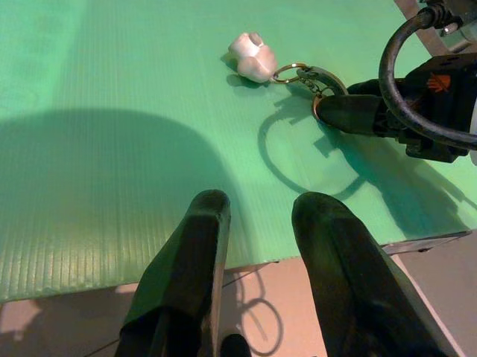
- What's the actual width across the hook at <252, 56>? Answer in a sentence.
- The span of the hook at <252, 56> from edge to edge is 4cm.
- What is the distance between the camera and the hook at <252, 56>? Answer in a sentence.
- Judging by eye, the hook at <252, 56> is 20cm from the camera.
